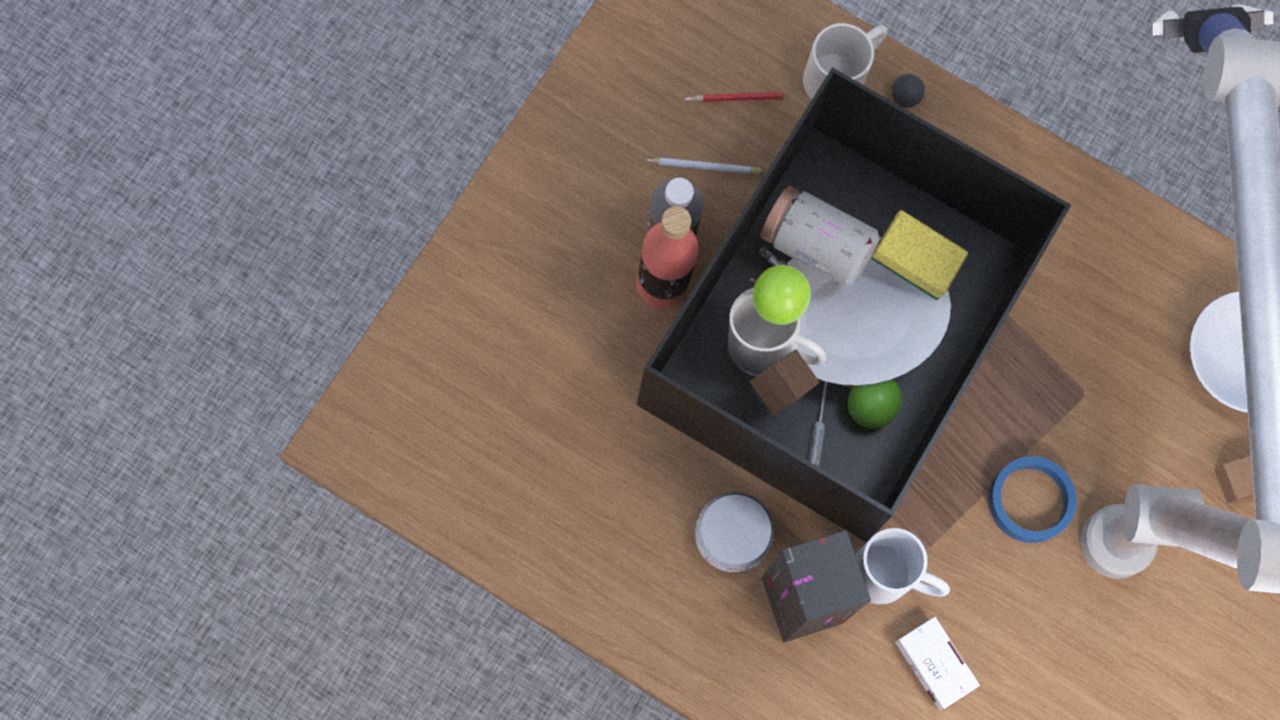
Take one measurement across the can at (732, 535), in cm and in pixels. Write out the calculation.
Real size ≈ 8.8 cm
Edge pixels: (717, 567), (752, 496)
Apparent size = sqrt((752 - 717)^2 + (567 - 496)^2) = 79 px
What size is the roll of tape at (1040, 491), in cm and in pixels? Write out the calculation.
Real size ≈ 10.0 cm
Edge pixels: (1002, 530), (1063, 469)
Apparent size = sqrt((1063 - 1002)^2 + (530 - 469)^2) = 86 px
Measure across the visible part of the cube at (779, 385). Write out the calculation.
Real size ≈ 5.9 cm
Edge pixels: (762, 398), (807, 366)
Apparent size = sqrt((807 - 762)^2 + (398 - 366)^2) = 55 px
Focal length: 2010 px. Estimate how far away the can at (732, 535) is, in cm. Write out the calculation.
Depth = focal length * real size / apparent size = 2010 * 8.8 / 79 = 223.9 cm
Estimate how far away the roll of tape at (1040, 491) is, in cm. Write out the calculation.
Depth = focal length * real size / apparent size = 2010 * 10.0 / 86 = 233.7 cm
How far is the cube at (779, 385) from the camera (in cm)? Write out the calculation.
Depth = focal length * real size / apparent size = 2010 * 5.9 / 55 = 215.6 cm
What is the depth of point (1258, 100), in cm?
186.5
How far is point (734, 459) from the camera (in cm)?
223.8
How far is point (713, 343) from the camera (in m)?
2.287
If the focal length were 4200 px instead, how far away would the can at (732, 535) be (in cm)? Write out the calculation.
Depth = focal length * real size / apparent size = 4200 * 8.8 / 79 = 467.8 cm
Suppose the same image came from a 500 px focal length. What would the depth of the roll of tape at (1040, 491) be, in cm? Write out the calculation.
Depth = focal length * real size / apparent size = 500 * 10.0 / 86 = 58.1 cm
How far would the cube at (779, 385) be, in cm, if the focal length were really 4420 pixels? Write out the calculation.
Depth = focal length * real size / apparent size = 4420 * 5.9 / 55 = 474.1 cm
